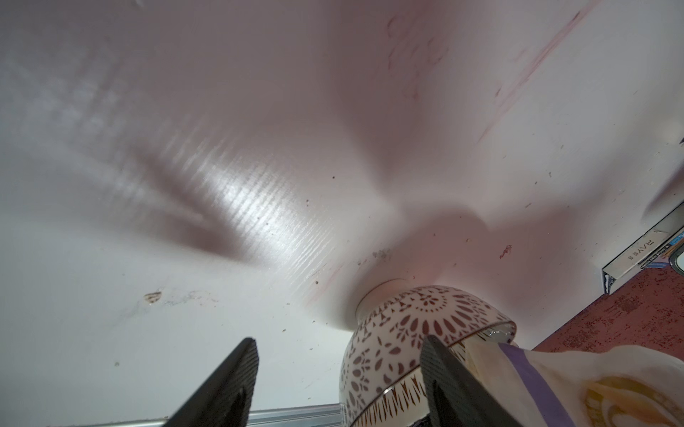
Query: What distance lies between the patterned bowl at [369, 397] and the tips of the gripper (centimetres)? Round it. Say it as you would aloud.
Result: Three centimetres
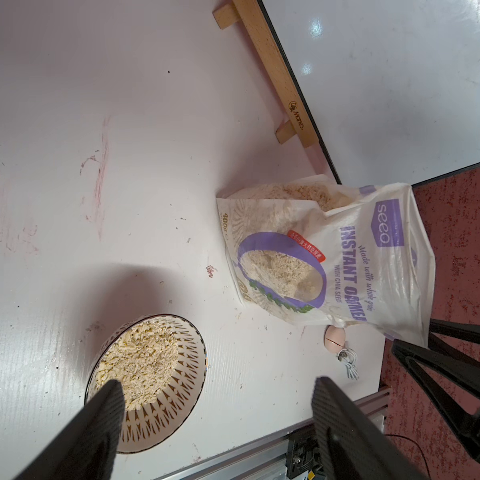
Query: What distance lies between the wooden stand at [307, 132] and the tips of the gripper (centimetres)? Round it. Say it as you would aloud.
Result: Thirty-four centimetres
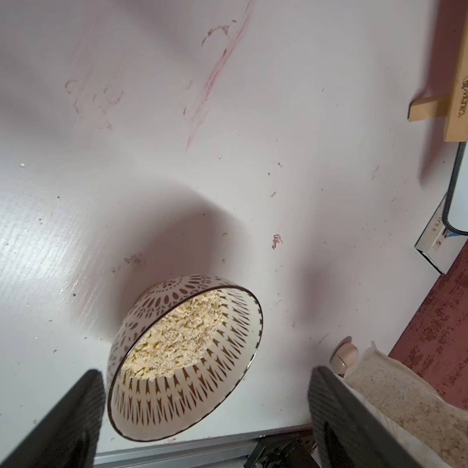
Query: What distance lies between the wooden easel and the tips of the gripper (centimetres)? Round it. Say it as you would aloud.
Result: Thirty-four centimetres
